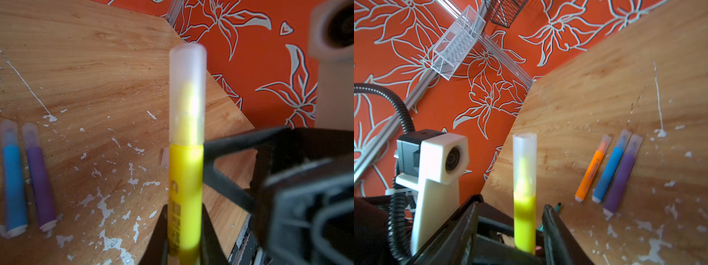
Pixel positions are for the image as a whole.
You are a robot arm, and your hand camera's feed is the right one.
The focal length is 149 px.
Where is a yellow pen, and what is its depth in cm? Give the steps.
Position in the image: (525, 220)
Edges: (525, 133), (525, 251)
Apparent size = 251 - 133 = 118 px
True size ≈ 7.6 cm
Distance from the camera = focal length * true size / apparent size = 149 * 7.6 / 118 = 9.6 cm
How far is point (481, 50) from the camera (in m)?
0.771
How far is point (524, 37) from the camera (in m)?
0.671
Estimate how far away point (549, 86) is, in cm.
64.8
